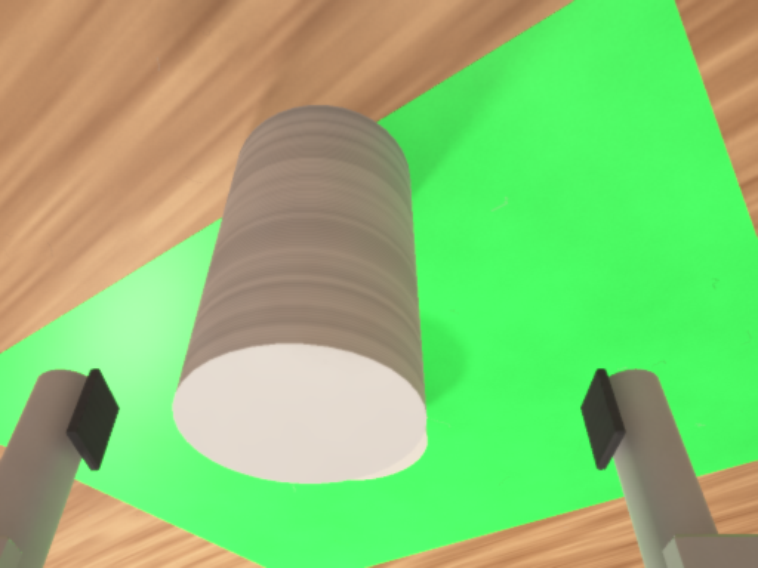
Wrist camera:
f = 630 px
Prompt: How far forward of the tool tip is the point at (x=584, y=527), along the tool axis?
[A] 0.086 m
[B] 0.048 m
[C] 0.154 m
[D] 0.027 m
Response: [B]

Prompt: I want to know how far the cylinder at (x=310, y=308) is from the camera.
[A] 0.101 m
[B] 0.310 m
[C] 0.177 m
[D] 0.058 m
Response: [A]

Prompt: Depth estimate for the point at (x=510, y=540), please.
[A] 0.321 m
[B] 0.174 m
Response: [A]

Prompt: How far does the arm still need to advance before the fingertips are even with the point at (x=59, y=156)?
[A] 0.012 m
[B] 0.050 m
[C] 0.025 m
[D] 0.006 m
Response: [B]

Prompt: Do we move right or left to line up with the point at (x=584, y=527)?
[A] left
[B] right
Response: [B]

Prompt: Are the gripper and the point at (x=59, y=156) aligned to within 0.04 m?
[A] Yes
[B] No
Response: [B]

